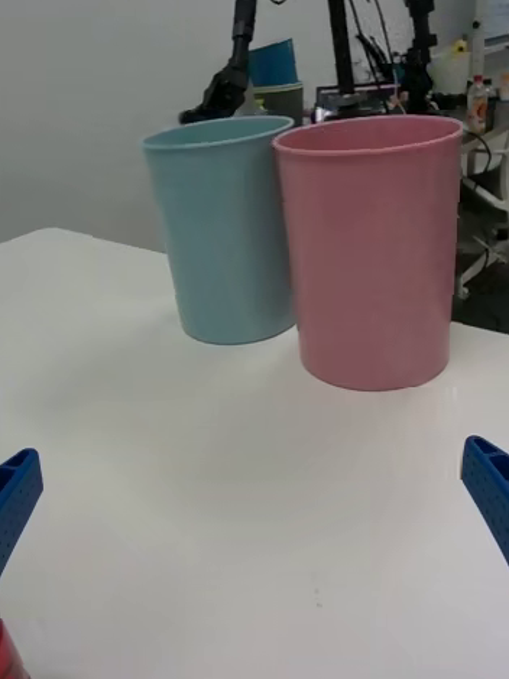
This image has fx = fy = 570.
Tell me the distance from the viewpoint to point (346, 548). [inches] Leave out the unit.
14.9
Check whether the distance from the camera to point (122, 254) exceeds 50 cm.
yep
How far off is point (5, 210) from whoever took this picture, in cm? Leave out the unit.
159.1
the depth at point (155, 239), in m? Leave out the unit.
2.020
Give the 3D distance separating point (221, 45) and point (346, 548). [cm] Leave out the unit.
204.4
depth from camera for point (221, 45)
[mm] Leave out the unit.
2011
